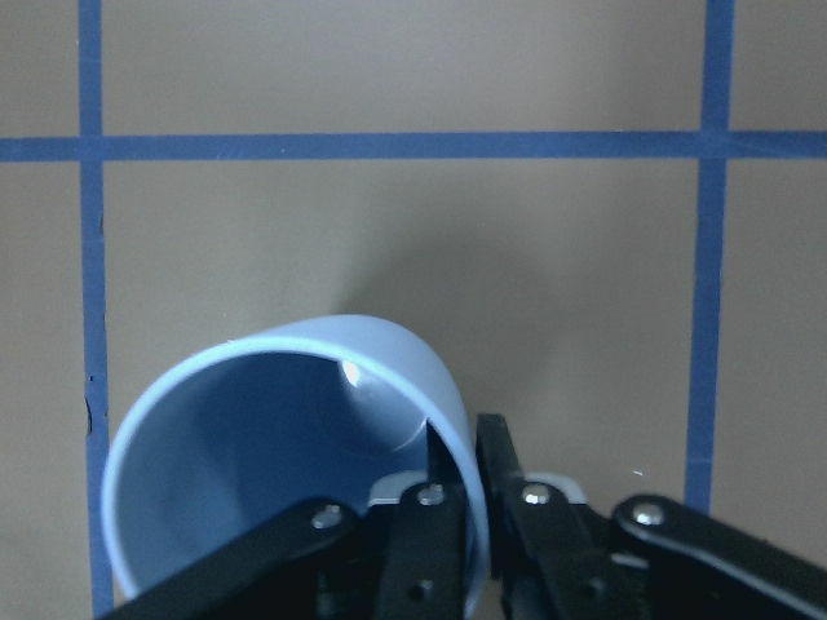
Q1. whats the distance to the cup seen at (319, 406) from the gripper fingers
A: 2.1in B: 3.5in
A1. B: 3.5in

